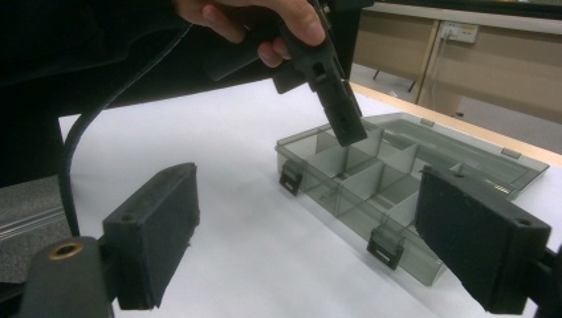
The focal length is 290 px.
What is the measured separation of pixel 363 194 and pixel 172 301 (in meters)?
0.195

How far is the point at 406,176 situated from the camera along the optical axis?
0.271 metres

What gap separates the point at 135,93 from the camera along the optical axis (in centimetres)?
52.2

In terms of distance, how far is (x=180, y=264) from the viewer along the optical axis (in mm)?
228

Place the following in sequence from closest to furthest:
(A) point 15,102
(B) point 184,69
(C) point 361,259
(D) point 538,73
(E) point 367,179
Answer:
(C) point 361,259 → (E) point 367,179 → (A) point 15,102 → (B) point 184,69 → (D) point 538,73

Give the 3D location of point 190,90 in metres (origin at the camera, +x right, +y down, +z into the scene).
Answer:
(-0.181, -0.136, 0.576)

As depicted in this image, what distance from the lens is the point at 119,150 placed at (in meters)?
0.373

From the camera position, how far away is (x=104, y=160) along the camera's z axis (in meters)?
0.350

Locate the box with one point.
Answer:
[358,192]

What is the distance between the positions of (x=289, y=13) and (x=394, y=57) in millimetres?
905

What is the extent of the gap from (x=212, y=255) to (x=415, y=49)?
3.104 ft

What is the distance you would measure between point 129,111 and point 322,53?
39.1cm

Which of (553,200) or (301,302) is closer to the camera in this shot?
(301,302)

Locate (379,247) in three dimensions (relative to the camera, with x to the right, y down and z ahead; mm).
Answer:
(78, 70, 227)

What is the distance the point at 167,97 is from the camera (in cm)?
54.8

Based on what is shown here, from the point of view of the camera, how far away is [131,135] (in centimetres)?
40.6

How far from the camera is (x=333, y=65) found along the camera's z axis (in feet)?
0.668
